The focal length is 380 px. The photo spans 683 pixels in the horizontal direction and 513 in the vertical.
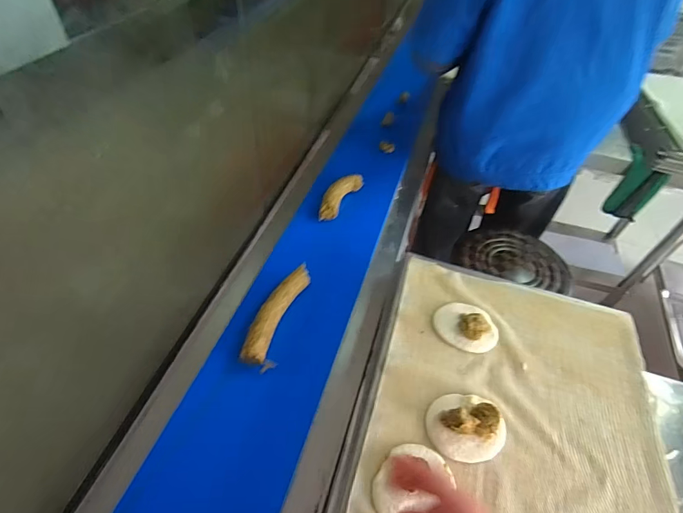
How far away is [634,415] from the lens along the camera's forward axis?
540 mm

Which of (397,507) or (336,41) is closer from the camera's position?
(397,507)

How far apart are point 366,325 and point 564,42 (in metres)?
0.692

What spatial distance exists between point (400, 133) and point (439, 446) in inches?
34.00

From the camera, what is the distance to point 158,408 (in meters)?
0.569

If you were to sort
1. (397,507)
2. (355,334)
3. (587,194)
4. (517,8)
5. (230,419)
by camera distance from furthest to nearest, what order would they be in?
(587,194), (517,8), (355,334), (230,419), (397,507)

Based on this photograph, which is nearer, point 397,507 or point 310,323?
point 397,507

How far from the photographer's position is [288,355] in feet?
2.053

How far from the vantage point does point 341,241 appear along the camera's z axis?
810 millimetres

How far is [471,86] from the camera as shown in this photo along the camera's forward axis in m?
0.865

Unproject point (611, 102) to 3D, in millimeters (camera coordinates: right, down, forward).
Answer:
(586, -334, 824)

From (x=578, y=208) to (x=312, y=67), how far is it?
1803 millimetres

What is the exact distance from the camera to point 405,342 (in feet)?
1.942

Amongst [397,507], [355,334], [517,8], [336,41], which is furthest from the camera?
[336,41]

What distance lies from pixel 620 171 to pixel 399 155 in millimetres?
772

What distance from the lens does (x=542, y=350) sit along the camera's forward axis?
608 mm

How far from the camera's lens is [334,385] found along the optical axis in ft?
1.963

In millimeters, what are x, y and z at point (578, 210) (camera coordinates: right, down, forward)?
(1204, -234, 1930)

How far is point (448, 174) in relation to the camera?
1104mm

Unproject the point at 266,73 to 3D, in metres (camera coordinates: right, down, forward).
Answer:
(-0.470, -1.148, 2.378)

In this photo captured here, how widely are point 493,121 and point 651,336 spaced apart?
1.289 meters

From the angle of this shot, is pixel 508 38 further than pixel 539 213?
No

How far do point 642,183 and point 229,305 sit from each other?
130.2 centimetres
